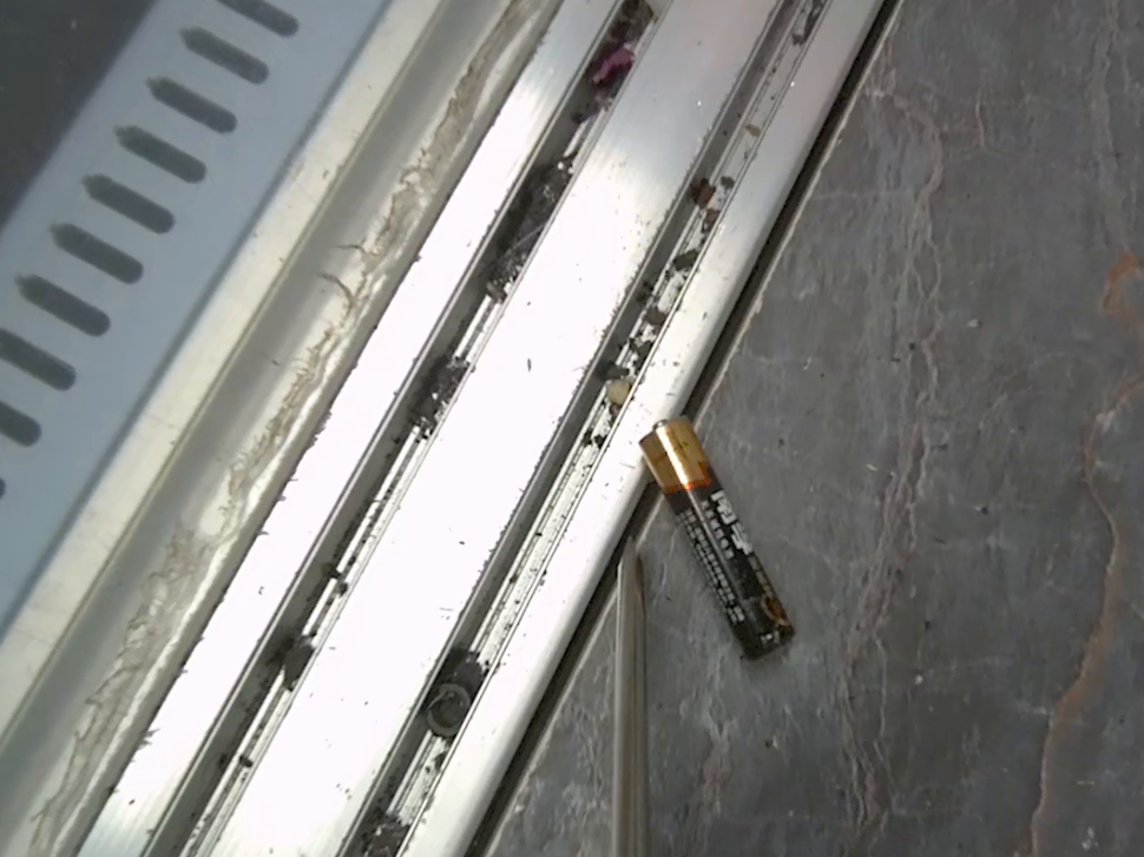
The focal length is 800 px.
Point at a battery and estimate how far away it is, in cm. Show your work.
Pixel: (756, 615)
Edges: (659, 424), (774, 650)
Size in the image = sqrt((774 - 659)**2 + (650 - 424)**2) = 254 px
Real size ~ 4.5 cm
Distance from the camera = focal length * real size / size in the image = 800 * 4.5 / 254 = 14.2 cm
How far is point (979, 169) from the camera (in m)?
0.168
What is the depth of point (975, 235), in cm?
16.5
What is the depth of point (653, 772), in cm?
14.6
